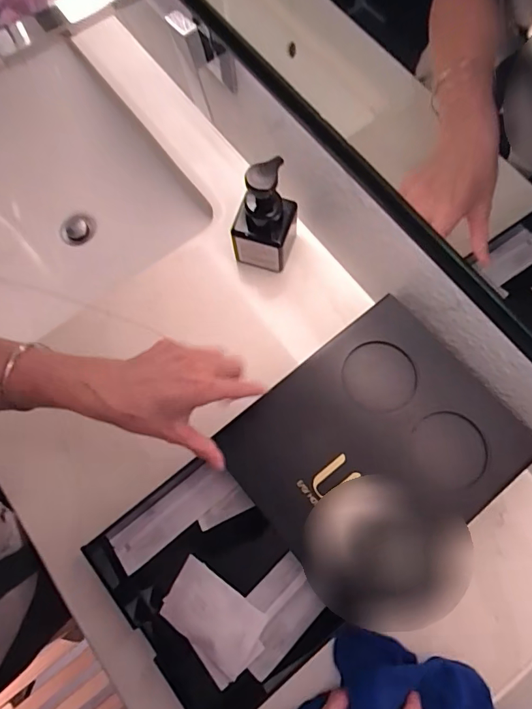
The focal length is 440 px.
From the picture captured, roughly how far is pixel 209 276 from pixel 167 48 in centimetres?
35.1

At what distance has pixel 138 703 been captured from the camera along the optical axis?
1.462 ft

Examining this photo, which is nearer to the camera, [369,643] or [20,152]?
[369,643]

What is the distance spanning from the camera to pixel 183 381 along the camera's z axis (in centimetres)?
36.3

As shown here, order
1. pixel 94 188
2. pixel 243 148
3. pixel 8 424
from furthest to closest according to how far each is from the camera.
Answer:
pixel 94 188 → pixel 243 148 → pixel 8 424

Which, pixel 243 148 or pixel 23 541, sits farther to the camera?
pixel 243 148

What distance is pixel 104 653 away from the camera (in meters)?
0.466

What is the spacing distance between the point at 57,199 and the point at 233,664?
767 millimetres

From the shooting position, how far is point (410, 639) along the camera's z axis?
44.7cm

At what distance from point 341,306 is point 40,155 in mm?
587

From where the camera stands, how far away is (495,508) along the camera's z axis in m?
0.496

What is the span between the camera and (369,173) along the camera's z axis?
246 millimetres

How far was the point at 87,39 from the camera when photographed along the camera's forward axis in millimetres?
720

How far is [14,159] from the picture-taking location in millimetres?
773

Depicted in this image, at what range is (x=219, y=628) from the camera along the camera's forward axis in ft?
1.388

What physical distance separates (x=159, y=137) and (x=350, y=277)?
381mm

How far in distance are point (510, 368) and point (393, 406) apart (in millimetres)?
116

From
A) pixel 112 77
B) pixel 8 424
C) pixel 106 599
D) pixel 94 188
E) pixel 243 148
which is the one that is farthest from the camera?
pixel 94 188

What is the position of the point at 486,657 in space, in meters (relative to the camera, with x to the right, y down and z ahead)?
(0.231, 0.317, 0.443)

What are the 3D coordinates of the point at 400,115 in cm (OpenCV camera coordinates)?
(22.0, -38.7, 73.4)

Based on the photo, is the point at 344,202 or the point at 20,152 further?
the point at 20,152

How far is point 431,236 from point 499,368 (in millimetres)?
260

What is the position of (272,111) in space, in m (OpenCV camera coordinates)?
(0.008, -0.280, 0.524)
